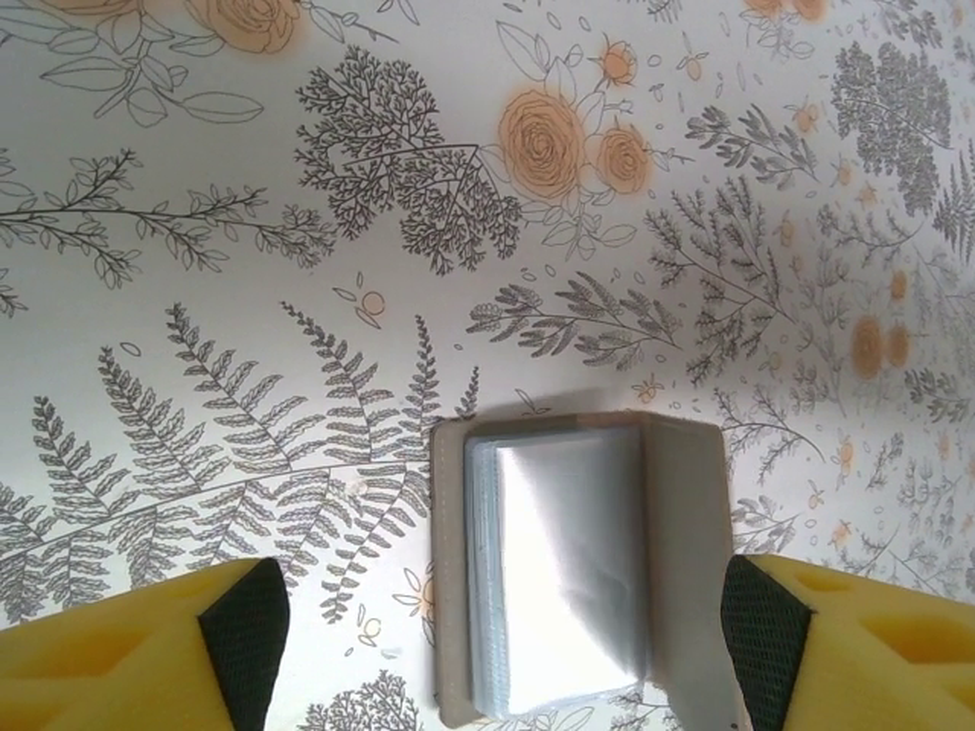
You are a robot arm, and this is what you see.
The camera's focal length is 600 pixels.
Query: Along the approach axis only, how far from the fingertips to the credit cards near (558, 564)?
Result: 9.5 cm.
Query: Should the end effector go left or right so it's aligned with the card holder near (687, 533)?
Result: Right.
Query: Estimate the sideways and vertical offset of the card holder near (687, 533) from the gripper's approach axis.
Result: 6.9 cm right, 7.7 cm down.
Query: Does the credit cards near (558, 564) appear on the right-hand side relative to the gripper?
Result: Yes.
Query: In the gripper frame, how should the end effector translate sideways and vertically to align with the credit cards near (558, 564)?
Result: 2.2 cm right, 8.9 cm down.
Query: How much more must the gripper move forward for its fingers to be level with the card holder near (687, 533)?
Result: 9.9 cm.
